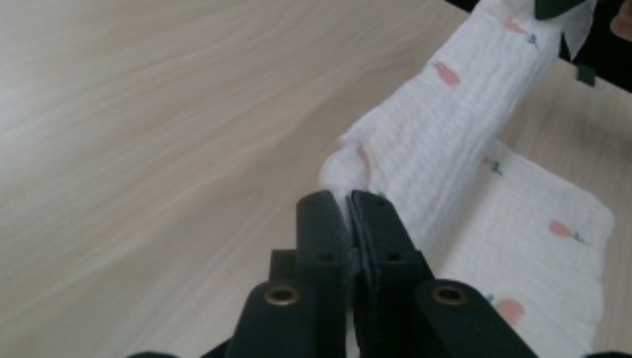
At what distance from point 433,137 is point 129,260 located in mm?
154

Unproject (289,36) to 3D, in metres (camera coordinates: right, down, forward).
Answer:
(-0.024, -0.128, 0.394)

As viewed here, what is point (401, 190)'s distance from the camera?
171 millimetres

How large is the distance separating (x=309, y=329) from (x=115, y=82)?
279 millimetres

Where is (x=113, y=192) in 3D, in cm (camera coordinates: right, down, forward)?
(-10.9, 0.8, 22.7)

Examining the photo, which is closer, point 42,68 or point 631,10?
point 42,68

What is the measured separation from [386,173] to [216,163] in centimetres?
12.7

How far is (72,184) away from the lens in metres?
0.224

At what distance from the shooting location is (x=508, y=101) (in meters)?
0.232

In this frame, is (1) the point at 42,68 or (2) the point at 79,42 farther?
(2) the point at 79,42

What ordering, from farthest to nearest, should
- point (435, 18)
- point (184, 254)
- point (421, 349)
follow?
point (435, 18) → point (184, 254) → point (421, 349)

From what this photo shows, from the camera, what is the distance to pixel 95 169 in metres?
0.235

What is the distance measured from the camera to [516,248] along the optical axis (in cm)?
27.7

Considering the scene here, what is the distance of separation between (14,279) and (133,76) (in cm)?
16.6

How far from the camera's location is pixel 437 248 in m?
0.259

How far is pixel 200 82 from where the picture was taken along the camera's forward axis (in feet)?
1.032

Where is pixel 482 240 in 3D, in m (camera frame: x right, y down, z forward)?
(0.106, 0.039, 0.275)

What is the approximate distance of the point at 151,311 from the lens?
7.41 inches

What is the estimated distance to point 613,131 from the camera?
425 mm

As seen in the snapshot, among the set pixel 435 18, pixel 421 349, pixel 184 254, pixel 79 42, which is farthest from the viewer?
pixel 435 18

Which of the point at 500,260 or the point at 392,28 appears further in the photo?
the point at 392,28

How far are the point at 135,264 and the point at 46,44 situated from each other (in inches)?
7.80

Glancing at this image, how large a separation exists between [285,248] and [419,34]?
1.086 feet
